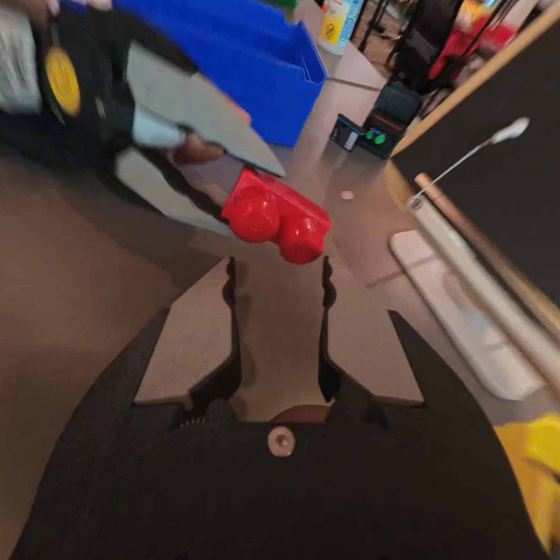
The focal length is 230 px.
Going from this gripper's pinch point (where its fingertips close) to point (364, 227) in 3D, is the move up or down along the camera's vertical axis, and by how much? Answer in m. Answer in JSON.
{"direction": "up", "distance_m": 0.060}

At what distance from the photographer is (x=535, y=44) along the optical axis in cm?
19.1

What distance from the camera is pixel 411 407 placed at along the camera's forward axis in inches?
2.38

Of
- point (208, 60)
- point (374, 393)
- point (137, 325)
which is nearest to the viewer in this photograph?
point (374, 393)

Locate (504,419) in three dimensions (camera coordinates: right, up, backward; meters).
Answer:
(0.223, -0.139, -0.234)

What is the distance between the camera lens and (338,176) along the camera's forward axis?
1.239 feet

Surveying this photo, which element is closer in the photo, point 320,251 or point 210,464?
point 210,464

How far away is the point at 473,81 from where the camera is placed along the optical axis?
0.704 ft

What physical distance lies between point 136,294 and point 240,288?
0.297ft

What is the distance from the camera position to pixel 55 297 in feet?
0.616

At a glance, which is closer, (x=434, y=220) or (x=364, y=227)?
(x=434, y=220)

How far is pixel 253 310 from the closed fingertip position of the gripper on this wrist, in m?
0.089

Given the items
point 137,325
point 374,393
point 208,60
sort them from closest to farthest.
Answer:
1. point 374,393
2. point 137,325
3. point 208,60

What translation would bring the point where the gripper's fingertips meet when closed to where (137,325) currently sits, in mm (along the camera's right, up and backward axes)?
(-117, -52, -41)

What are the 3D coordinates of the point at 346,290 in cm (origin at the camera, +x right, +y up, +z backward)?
(2.9, -0.5, -10.2)

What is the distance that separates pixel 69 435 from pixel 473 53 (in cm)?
293.7

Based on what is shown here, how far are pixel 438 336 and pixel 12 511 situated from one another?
362 millimetres

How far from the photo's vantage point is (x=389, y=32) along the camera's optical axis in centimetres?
453.1

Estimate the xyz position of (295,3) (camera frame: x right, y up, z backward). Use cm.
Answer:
(5.0, 92.9, -79.0)

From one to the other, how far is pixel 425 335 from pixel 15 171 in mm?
455

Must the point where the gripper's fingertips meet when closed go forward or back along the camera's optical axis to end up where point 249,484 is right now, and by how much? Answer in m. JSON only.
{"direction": "back", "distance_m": 0.109}

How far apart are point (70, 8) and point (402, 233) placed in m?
0.368

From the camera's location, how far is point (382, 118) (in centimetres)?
40.5

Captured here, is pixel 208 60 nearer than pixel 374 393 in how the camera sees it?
No

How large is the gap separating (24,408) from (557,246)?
389 mm

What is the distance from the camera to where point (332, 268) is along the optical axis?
11.9 cm

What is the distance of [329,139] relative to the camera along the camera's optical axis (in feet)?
1.407
